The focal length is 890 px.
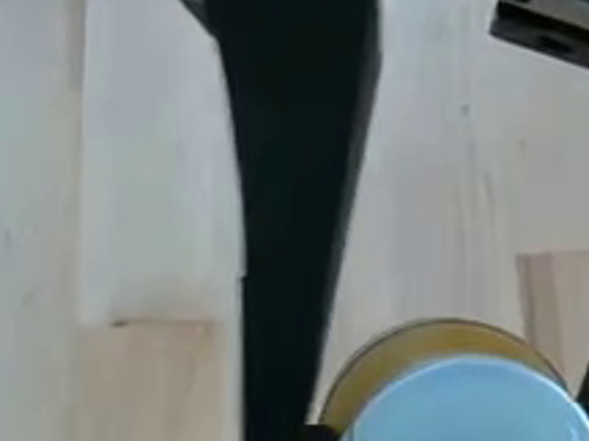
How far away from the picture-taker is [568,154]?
0.878ft

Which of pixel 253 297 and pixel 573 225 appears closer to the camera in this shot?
pixel 253 297

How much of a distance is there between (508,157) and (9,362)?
16.0cm

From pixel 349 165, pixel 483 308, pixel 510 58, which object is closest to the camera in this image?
pixel 349 165

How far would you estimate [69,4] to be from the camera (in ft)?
1.024

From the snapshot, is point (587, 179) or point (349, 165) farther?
point (587, 179)

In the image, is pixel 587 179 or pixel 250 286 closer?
pixel 250 286

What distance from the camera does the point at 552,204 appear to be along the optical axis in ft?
0.862

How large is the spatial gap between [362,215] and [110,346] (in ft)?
0.275

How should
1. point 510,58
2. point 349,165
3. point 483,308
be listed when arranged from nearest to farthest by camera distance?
point 349,165
point 483,308
point 510,58

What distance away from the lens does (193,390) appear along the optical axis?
258mm

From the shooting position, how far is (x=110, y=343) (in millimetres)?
266

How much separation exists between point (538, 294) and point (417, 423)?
0.180 meters

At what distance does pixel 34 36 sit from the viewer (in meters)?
0.309

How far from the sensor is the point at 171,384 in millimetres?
259

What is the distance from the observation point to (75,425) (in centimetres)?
25.9

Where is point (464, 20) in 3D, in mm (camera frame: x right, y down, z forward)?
(55, -63, 289)

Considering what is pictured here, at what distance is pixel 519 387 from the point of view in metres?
0.083

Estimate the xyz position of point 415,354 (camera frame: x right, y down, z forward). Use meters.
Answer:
(0.015, 0.016, 0.108)

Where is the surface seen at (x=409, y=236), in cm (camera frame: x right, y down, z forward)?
(3.5, 0.5, 26.5)

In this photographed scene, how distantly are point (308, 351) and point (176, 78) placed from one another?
197 millimetres

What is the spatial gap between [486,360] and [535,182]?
0.191m

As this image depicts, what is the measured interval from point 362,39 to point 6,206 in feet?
0.691
